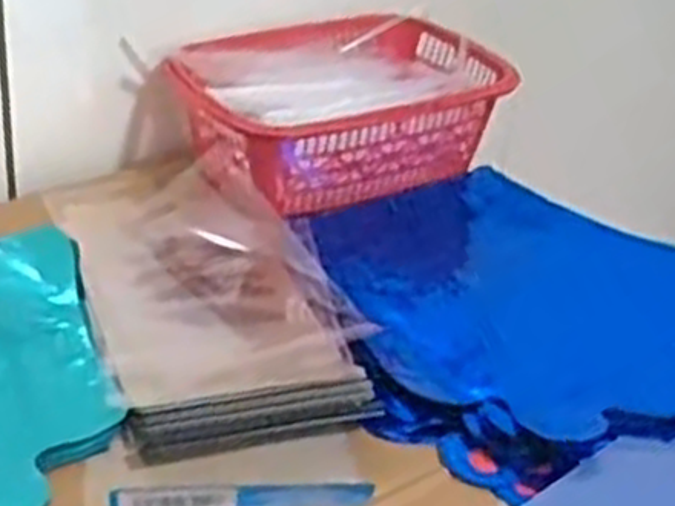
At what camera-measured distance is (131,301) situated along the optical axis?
605 millimetres

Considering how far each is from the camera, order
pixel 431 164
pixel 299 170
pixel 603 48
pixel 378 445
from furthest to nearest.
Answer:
1. pixel 603 48
2. pixel 431 164
3. pixel 299 170
4. pixel 378 445

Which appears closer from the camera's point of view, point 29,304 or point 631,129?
point 29,304

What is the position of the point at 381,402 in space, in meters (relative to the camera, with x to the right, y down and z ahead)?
(0.021, 0.071, 0.539)

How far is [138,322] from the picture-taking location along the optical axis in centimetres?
58.9

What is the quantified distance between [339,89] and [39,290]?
0.27 meters

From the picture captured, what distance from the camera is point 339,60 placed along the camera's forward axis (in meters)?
0.80

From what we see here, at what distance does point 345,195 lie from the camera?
0.72 metres

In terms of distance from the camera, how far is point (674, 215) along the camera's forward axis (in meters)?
1.20

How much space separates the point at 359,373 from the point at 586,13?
68.0 cm

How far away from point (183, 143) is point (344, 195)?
0.433 ft

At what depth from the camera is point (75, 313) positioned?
0.59 metres

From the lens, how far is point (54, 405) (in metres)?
0.52

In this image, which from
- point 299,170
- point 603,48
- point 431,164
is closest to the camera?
point 299,170

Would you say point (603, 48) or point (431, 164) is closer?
point (431, 164)

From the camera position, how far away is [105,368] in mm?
555

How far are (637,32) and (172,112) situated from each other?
519mm

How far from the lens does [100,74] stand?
749 millimetres

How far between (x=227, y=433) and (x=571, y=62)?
2.470ft

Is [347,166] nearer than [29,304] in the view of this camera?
No

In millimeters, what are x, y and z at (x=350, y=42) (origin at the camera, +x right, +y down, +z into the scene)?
(9, -155, 817)

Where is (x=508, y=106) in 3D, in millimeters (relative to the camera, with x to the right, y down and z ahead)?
(187, -161, 1233)
